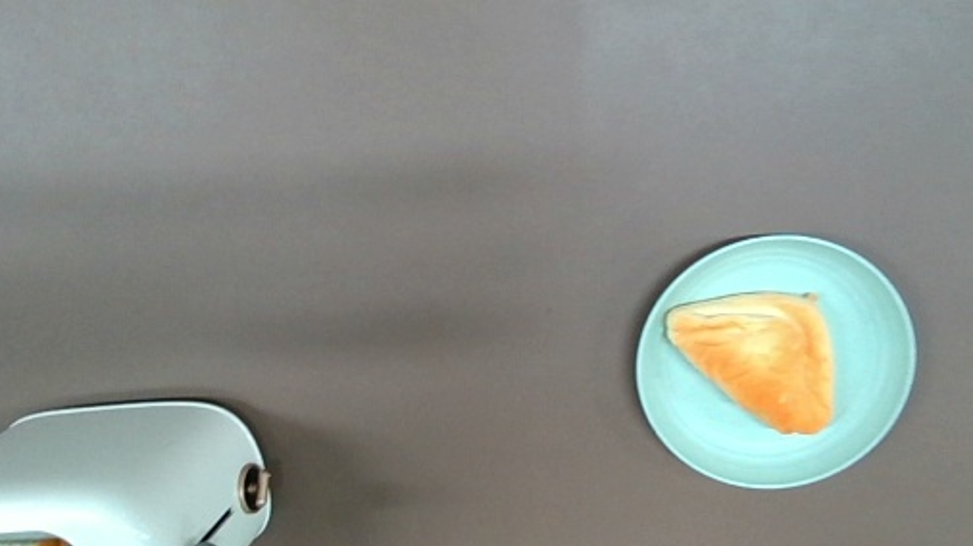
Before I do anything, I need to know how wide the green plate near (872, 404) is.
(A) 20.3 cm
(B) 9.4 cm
(A)
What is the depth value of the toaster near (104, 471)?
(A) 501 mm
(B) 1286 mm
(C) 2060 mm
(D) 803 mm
(A)
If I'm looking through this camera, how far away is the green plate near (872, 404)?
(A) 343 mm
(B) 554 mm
(B)
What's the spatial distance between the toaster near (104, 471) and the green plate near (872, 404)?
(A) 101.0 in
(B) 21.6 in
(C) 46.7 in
(B)
